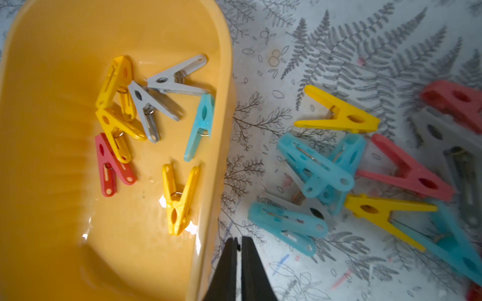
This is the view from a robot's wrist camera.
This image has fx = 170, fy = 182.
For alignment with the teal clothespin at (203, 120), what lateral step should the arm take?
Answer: Left by 3.0 centimeters.
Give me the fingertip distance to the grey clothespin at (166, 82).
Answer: Approximately 13.4 centimeters.
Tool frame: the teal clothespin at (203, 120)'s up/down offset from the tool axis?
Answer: Up by 4.6 centimeters.
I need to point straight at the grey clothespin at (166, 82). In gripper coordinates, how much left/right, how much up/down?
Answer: Left by 6.4 centimeters / up by 7.2 centimeters.
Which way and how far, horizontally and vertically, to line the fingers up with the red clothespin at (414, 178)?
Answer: Right by 11.5 centimeters / up by 2.3 centimeters.
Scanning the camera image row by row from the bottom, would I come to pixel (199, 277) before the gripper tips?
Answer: Yes.
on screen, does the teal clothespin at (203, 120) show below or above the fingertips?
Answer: Above.
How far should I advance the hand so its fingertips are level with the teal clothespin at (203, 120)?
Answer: Approximately 7.3 centimeters.
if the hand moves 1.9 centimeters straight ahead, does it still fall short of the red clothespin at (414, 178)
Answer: Yes.
